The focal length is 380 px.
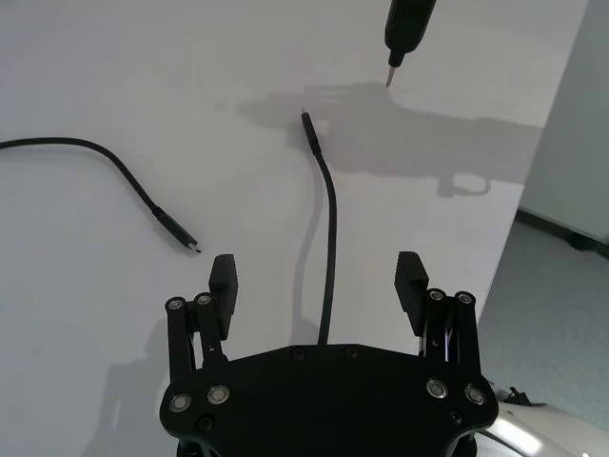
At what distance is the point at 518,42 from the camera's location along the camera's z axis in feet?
1.184

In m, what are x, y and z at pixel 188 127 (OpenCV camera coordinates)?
(-0.087, -0.078, 0.284)

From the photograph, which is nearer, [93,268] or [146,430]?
[146,430]

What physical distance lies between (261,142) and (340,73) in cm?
10.5

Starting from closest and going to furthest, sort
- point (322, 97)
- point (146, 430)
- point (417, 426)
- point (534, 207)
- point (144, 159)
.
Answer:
point (417, 426), point (146, 430), point (144, 159), point (322, 97), point (534, 207)

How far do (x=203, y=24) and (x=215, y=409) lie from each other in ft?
1.192

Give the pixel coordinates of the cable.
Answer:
[332, 219]

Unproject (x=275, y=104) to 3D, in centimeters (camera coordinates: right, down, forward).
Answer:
(-2.3, -10.2, 30.3)

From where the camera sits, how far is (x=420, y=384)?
0.104m

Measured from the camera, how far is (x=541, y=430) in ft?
2.167

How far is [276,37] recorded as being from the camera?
1.149ft

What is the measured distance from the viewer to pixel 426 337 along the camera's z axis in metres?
0.138

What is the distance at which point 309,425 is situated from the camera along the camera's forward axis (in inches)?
3.69

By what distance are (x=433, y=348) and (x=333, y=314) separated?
0.092m

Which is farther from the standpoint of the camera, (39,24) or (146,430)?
(39,24)

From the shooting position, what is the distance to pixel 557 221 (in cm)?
129.2

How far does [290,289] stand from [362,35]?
0.264 metres

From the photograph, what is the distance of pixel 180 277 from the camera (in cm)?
22.3
